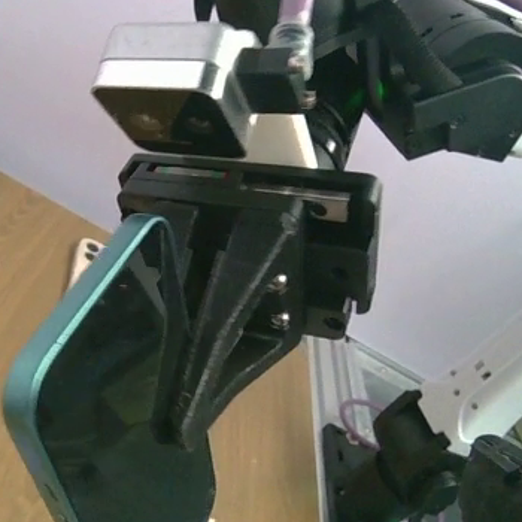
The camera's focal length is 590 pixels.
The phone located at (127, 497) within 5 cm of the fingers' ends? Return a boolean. false
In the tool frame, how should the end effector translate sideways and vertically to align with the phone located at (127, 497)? left: 1.5 cm; down: 5.6 cm
